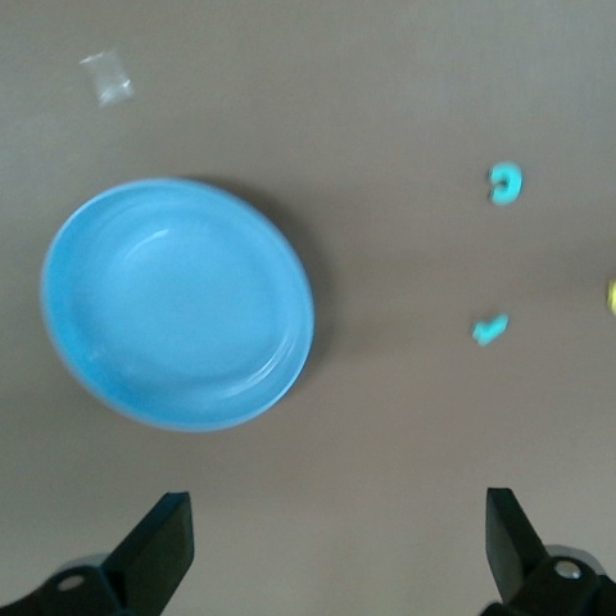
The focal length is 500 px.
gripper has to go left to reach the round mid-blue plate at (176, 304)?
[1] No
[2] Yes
[2]
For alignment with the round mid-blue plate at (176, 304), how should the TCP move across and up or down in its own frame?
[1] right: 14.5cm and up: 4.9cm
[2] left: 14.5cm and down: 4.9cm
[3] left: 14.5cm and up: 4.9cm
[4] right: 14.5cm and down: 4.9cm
[3]
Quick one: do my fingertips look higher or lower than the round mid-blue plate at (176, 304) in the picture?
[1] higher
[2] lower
[2]
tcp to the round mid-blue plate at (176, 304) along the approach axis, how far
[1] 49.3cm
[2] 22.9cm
[2]
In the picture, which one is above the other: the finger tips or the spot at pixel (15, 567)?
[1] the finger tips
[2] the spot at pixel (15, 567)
[1]
